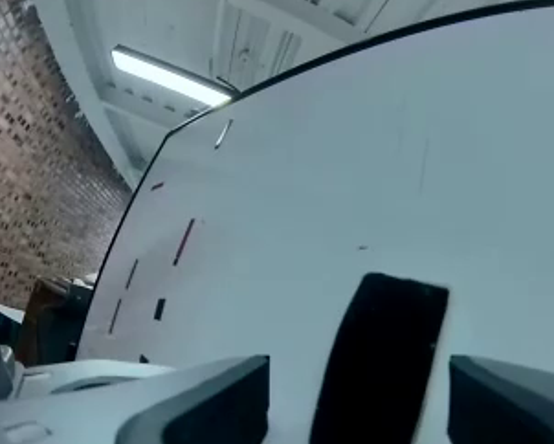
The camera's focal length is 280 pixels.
Prompt: Out of the surface at 142,48 and the surface at 105,336, which one is the farther away?
1) the surface at 142,48
2) the surface at 105,336
Response: 1

Prompt: If I'm looking through this camera, how far away is the surface at 492,270?
1) 0.073 m
2) 0.124 m
Response: 2

Prompt: How far do you reckon the surface at 142,48 is from the surface at 142,138?
1) 0.651 m
2) 1.018 m
3) 1.590 m
Response: 3

Prompt: does the surface at 142,138 exceed 2.3 m in distance from the camera
1) Yes
2) No
Response: 1

Prompt: Guess how far the surface at 186,4 is from the lens.
1) 2.520 m
2) 1.648 m
Response: 2

Prompt: Find the depth of the surface at 246,310.
1) 0.247 m
2) 0.481 m
Response: 1

Prompt: Find the depth of the surface at 287,375.
1) 0.189 m
2) 0.089 m
3) 0.042 m
4) 0.400 m
Response: 1

